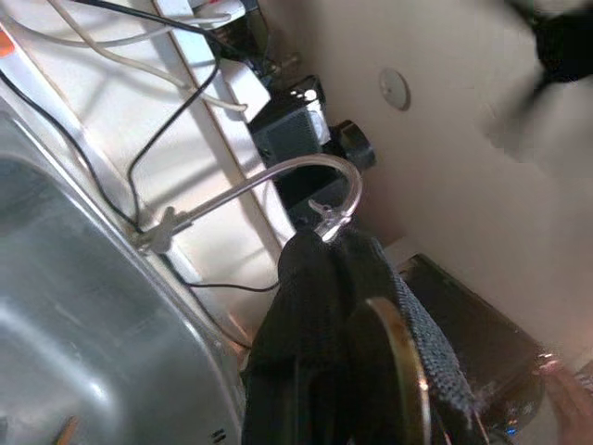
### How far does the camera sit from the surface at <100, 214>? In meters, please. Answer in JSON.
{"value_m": 0.475}

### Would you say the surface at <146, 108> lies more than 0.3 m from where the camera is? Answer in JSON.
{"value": true}

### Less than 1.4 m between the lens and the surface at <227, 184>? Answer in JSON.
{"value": true}

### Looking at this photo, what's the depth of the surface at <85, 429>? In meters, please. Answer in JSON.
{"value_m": 0.529}

